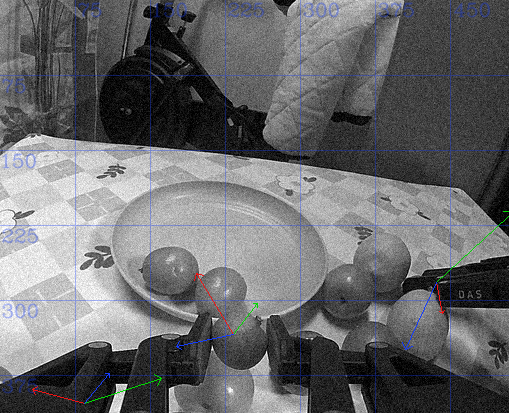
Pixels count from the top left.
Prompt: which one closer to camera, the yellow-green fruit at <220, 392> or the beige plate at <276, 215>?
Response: The yellow-green fruit.

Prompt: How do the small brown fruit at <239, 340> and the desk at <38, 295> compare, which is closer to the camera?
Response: The small brown fruit.

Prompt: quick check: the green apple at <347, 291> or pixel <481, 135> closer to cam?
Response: The green apple at <347, 291>.

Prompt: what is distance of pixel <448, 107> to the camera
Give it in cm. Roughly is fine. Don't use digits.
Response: Sixty-one centimetres.

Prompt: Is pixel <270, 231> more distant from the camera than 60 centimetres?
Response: No.

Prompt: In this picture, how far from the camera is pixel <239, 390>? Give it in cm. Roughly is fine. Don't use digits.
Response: Sixteen centimetres.

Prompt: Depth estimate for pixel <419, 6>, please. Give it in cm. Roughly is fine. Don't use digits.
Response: Fifty-four centimetres.

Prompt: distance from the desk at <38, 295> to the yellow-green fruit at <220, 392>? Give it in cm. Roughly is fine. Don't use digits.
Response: Eighteen centimetres.

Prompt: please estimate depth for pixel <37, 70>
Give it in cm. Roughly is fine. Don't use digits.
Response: Seventy-four centimetres.

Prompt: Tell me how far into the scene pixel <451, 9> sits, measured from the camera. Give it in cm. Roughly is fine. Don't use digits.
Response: Fifty-one centimetres.

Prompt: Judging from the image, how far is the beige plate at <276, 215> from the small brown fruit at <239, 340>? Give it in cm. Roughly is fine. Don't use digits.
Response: Twenty-four centimetres.

